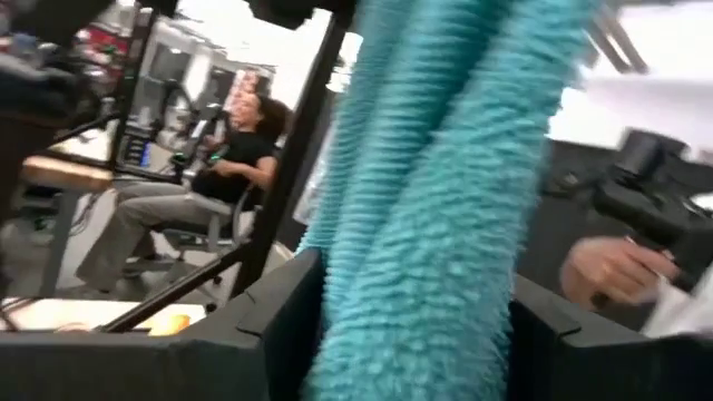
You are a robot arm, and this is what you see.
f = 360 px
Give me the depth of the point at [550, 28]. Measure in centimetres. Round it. 7 cm
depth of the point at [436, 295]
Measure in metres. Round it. 0.07 m
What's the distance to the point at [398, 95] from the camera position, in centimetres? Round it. 8 cm
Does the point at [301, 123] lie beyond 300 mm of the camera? yes
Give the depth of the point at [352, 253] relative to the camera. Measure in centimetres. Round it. 8 cm
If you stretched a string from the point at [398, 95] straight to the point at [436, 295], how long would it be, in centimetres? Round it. 4 cm
